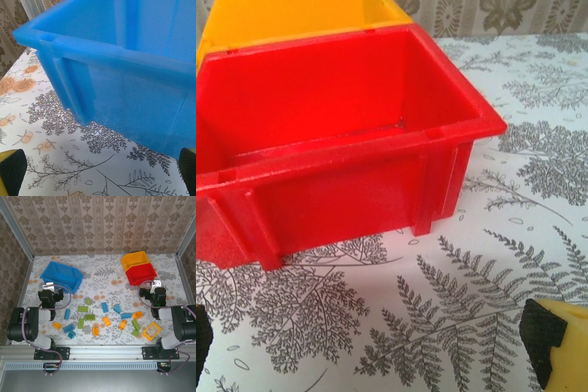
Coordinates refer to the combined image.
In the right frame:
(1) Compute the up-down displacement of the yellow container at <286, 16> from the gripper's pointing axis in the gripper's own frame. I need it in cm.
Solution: 9.8 centimetres up
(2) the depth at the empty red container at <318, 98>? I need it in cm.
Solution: 23.2 centimetres
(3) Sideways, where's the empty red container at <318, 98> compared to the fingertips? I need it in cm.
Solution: 3.1 centimetres left
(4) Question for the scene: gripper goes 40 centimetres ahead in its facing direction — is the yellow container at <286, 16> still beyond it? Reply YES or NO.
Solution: NO
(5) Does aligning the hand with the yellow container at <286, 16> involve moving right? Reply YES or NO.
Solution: NO
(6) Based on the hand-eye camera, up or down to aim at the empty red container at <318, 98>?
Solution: Up
